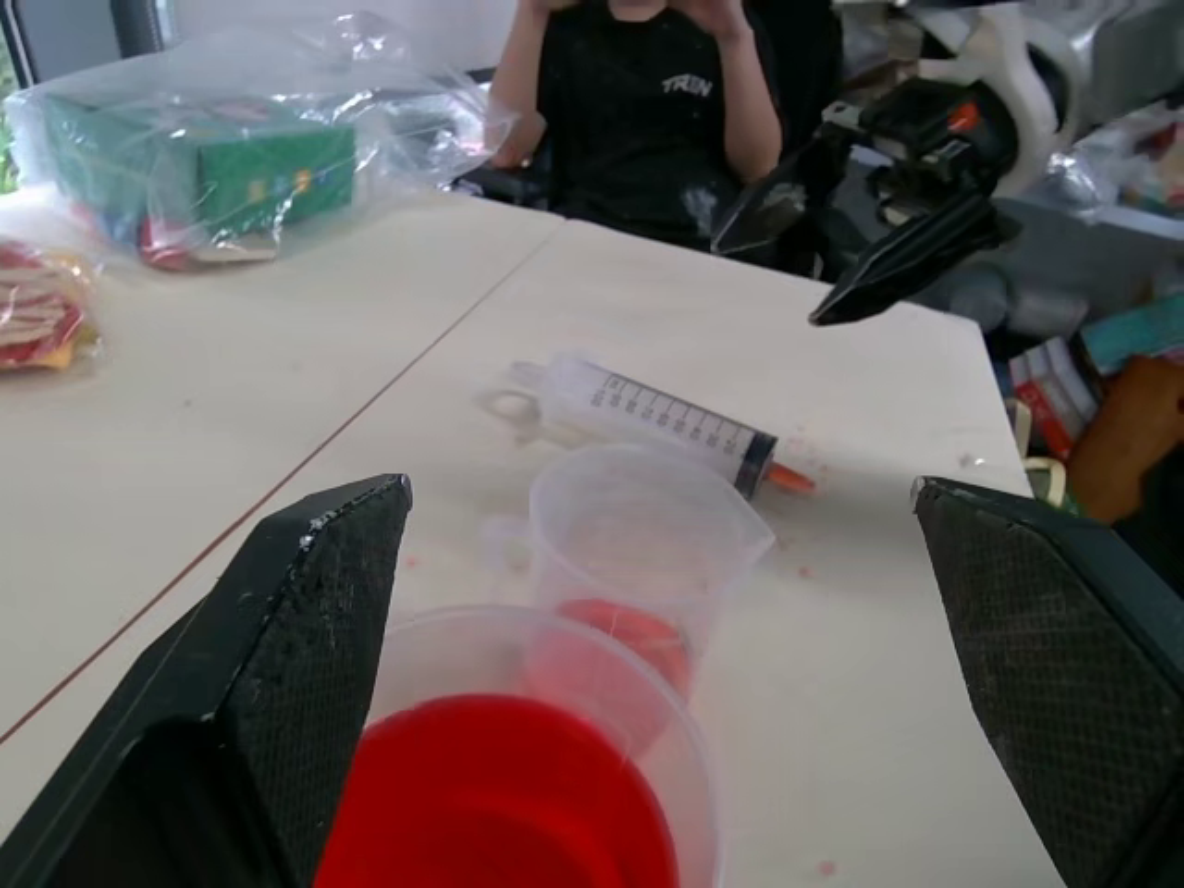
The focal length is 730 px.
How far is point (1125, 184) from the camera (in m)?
1.230
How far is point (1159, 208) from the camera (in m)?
1.236
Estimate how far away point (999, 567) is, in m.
0.079
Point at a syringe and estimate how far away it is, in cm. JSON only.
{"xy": [585, 396], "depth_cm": 38.4}
